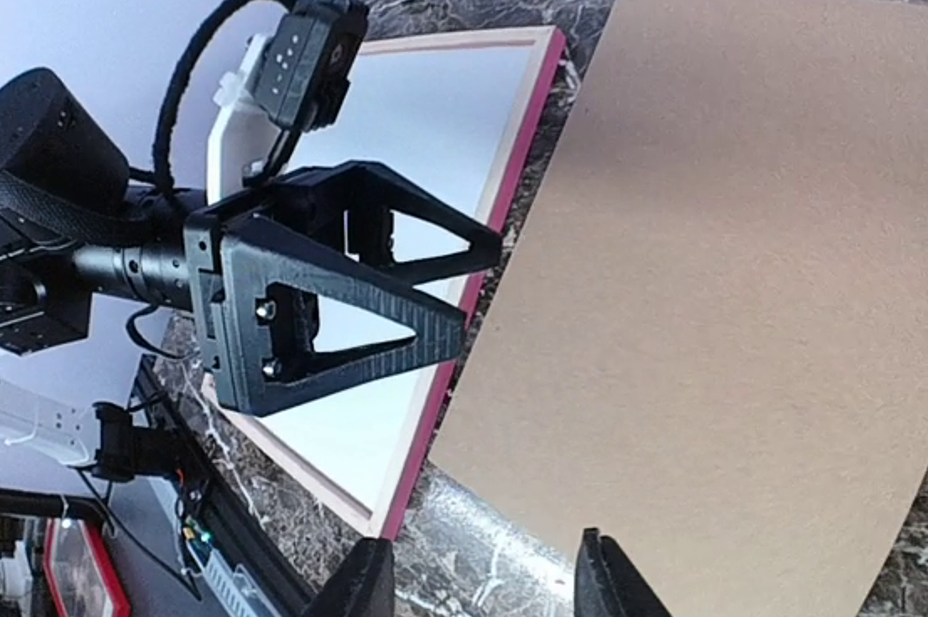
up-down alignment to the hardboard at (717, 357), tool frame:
down: 0.094 m
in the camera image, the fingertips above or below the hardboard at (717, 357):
below
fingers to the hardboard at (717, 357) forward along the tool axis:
0.200 m
